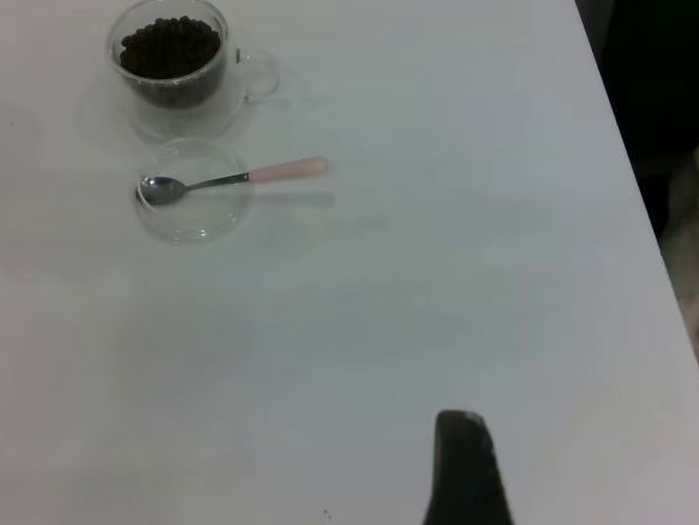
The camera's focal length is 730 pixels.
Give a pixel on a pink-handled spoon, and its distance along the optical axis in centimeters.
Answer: (231,180), 55.7 cm
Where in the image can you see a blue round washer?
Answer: not found
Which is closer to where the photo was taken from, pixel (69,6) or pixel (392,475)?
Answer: pixel (392,475)
